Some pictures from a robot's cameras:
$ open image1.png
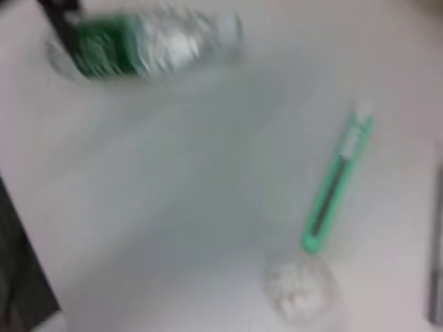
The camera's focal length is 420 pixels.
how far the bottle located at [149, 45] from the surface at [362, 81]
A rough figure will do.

approx 0.18 m

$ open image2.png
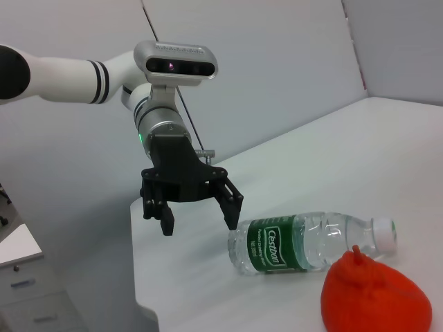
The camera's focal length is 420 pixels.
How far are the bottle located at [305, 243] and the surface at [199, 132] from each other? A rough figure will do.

Looks like 0.51 m.

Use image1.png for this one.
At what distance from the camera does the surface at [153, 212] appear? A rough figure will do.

I'd estimate 0.35 m.

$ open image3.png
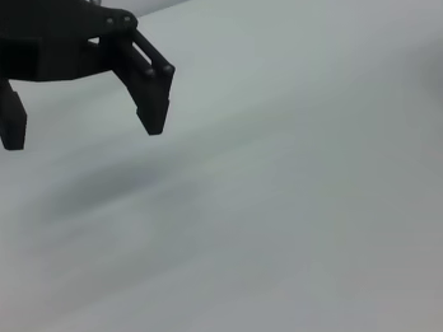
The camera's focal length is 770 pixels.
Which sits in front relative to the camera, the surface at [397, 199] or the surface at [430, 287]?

The surface at [430, 287], it seems.

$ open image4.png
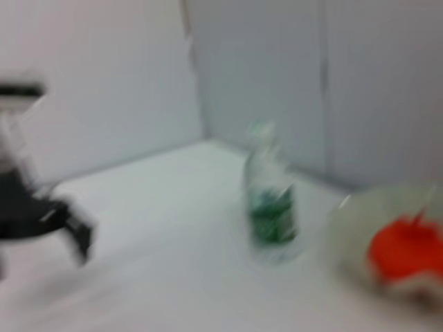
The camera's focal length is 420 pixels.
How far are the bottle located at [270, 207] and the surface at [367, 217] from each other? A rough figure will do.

0.13 m or so.

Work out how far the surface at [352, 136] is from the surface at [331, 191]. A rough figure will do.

About 0.09 m, straight-line.

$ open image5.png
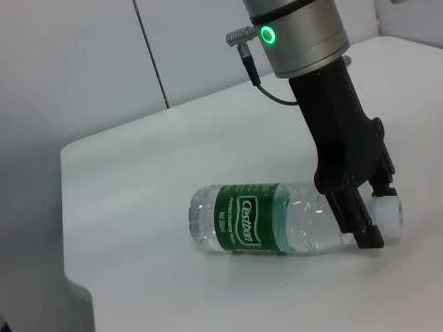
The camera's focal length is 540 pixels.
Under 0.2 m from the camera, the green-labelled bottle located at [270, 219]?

nope

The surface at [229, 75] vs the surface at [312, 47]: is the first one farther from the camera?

yep

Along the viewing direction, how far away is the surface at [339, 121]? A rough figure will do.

The surface at [339, 121] sits about 0.39 m away.

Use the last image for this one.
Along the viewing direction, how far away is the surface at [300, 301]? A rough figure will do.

It's roughly 0.42 m from the lens.

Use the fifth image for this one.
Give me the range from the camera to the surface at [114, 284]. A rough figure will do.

Somewhere near 0.50 m.

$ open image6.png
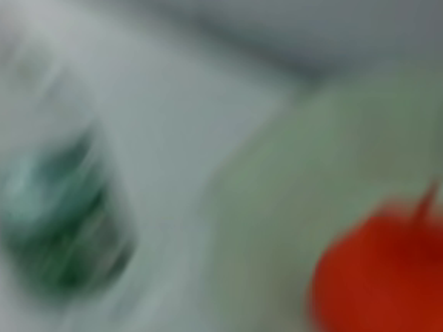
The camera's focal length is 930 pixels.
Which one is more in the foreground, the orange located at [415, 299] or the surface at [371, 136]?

The orange located at [415, 299] is closest.

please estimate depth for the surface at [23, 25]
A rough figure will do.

Looks like 0.64 m.

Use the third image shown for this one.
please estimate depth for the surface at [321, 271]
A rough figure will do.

Somewhere near 0.41 m.

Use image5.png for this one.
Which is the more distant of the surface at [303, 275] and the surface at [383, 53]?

The farther one is the surface at [383, 53].

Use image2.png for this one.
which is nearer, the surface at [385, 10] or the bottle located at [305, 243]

Should be the bottle located at [305, 243].

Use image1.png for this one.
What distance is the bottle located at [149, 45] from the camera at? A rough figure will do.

That's 0.37 m.

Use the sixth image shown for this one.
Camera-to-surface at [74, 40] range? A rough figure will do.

Around 0.63 m.

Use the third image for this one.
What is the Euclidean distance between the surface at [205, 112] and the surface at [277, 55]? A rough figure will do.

My estimate is 0.11 m.

